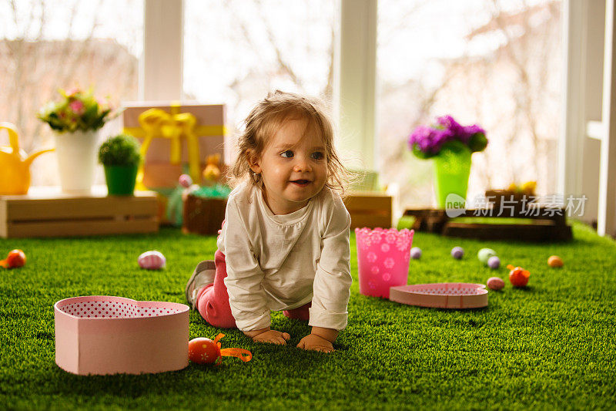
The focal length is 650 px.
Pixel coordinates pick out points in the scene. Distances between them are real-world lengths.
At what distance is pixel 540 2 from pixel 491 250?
2.04 meters

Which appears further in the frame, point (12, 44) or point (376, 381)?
point (12, 44)

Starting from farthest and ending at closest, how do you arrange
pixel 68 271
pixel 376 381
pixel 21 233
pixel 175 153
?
1. pixel 175 153
2. pixel 21 233
3. pixel 68 271
4. pixel 376 381

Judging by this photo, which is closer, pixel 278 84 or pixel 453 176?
pixel 453 176

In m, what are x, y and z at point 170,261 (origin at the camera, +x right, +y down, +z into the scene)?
(-0.46, 0.18, 2.15)

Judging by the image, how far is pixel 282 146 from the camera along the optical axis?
1.25m

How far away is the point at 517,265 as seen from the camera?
2193 millimetres

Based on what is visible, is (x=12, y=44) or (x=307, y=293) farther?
(x=12, y=44)

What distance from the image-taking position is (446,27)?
3752mm

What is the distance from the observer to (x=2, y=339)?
1198mm

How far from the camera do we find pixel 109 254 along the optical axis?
2.25 meters

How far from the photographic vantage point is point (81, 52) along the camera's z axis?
3.49 meters

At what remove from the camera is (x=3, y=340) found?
119cm

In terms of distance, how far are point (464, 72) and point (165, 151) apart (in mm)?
1777

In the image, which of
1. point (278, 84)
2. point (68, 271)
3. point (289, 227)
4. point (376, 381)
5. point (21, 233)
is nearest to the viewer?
point (376, 381)

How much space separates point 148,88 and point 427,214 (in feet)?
5.40

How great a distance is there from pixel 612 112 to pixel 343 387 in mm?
2285

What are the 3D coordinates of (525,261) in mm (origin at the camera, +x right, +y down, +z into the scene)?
(765, 195, 2277)

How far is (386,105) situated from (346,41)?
44 centimetres

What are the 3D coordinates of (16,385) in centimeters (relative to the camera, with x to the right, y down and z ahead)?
(-43, 27, 96)

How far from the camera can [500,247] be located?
2.60 metres

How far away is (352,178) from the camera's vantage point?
1427 mm

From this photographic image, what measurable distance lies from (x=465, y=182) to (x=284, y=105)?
1929 millimetres
